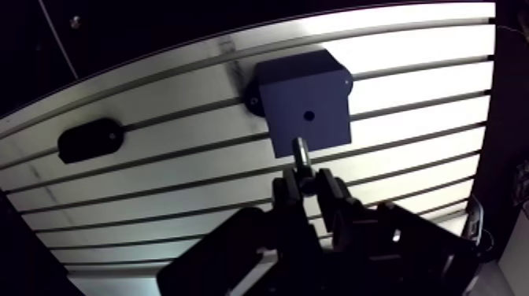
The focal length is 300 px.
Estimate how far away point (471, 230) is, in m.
0.441
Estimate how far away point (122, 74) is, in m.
0.307
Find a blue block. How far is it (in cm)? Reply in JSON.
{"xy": [305, 102], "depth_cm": 25.3}
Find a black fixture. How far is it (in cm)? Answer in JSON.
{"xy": [91, 139], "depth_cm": 33.7}
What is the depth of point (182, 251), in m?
0.469
